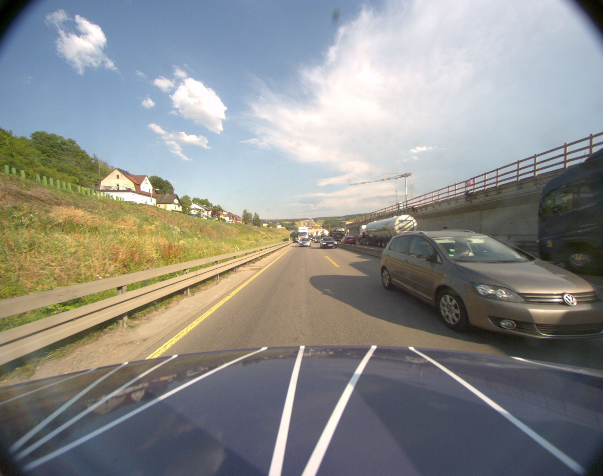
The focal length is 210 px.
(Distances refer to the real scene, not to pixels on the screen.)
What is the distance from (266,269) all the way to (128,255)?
5.66 m

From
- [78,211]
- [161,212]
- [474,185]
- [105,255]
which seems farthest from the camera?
[161,212]

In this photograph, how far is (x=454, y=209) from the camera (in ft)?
71.6

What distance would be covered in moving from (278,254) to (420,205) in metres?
20.0

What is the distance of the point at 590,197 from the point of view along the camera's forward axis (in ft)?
21.1

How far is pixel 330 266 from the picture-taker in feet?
38.3

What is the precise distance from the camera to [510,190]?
51.4 ft

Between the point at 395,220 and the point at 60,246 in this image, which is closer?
the point at 60,246

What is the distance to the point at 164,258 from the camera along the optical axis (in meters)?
9.11

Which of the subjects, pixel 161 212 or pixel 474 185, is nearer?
pixel 474 185

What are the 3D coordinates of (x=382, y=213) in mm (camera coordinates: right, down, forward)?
(15518, -5242, 41075)

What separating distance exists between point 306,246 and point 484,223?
22.3 meters

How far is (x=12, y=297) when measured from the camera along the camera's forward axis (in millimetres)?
4572

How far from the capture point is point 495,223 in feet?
59.3

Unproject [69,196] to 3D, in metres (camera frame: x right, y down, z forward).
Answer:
(-16.36, -3.08, 14.85)

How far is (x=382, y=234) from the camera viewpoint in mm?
24515

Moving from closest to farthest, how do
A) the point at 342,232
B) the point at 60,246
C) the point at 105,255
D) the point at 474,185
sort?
the point at 60,246, the point at 105,255, the point at 474,185, the point at 342,232

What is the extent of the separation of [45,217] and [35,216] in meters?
1.32

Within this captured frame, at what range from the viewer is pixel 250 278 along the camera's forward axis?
856 centimetres

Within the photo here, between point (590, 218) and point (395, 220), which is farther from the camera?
point (395, 220)

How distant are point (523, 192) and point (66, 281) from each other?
23.9m

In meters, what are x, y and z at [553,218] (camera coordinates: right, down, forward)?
(8.75, -0.76, 7.40)

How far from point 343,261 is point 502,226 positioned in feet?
47.5
